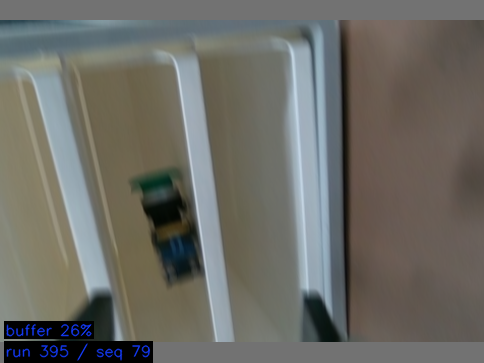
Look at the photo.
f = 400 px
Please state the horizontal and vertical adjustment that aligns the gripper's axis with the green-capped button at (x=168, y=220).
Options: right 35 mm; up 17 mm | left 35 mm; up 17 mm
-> left 35 mm; up 17 mm
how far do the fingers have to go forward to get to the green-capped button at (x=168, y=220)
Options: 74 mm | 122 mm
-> 122 mm
